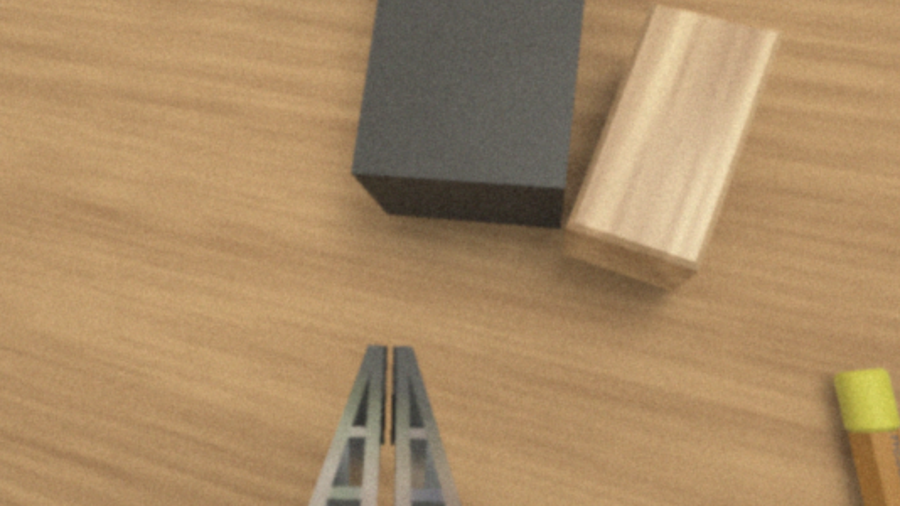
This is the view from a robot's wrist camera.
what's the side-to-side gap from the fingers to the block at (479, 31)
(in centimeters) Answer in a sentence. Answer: Relative to the jaws, the side-to-side position of the block at (479, 31) is 2.0 cm to the right.
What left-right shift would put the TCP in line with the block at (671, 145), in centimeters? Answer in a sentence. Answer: Measured left/right from the fingertips, the block at (671, 145) sits 6.2 cm to the right.
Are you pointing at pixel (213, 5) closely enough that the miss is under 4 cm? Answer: no
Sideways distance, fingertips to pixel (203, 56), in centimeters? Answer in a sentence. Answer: With respect to the gripper tips, the lateral displacement of pixel (203, 56) is 6.3 cm to the left.
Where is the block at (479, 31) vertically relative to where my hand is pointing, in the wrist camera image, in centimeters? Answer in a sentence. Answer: In the tool frame, the up-or-down offset from the tool line to the block at (479, 31) is 5.9 cm up.
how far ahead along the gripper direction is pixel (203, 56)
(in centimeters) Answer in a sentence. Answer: Along where the gripper points, the separation between its tips and pixel (203, 56) is 11.2 cm.
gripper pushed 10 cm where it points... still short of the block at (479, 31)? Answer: no
